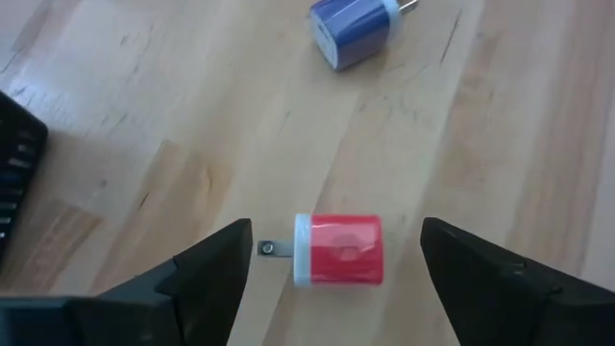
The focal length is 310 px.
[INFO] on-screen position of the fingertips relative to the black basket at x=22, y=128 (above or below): Below.
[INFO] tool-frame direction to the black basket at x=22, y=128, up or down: Up.
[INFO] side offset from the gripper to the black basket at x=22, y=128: 149 mm to the left.
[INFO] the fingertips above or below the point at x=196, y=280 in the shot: Above.
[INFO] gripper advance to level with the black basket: 51 mm.
